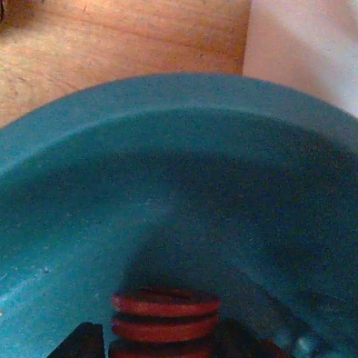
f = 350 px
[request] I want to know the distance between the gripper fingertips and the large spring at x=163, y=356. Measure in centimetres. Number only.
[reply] 1.5
